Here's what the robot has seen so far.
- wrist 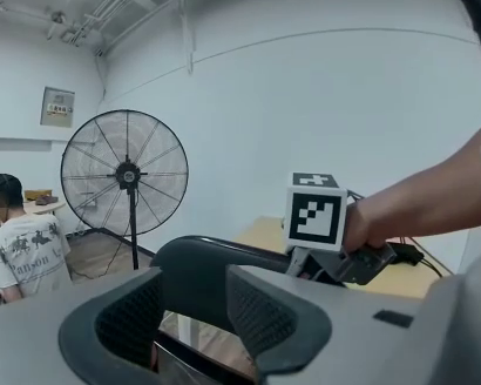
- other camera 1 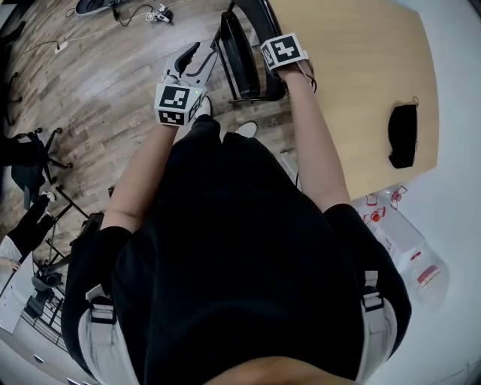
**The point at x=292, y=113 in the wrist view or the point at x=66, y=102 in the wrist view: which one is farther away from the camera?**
the point at x=66, y=102 in the wrist view

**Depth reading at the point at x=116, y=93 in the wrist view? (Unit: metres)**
1.952 m

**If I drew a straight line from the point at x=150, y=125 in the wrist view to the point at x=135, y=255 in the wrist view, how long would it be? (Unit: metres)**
0.925 m

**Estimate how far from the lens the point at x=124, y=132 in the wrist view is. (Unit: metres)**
0.855 m

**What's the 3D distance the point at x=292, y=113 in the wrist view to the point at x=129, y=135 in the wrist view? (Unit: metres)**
1.159 m

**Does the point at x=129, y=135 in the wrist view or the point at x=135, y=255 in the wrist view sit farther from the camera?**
the point at x=135, y=255 in the wrist view

